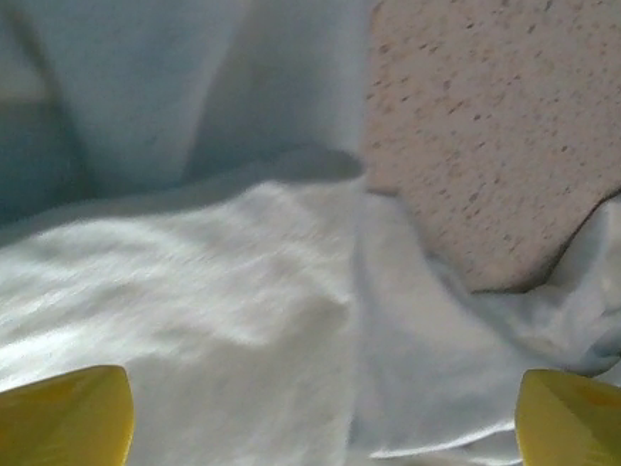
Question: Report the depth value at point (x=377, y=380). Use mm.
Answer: 245 millimetres

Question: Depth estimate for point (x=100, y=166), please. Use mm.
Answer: 144 millimetres

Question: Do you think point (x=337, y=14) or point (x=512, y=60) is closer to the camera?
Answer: point (x=337, y=14)

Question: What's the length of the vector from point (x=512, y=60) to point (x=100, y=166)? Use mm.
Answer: 162 millimetres

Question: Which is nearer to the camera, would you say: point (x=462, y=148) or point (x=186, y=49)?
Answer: point (x=186, y=49)

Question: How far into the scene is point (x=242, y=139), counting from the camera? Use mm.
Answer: 164 millimetres

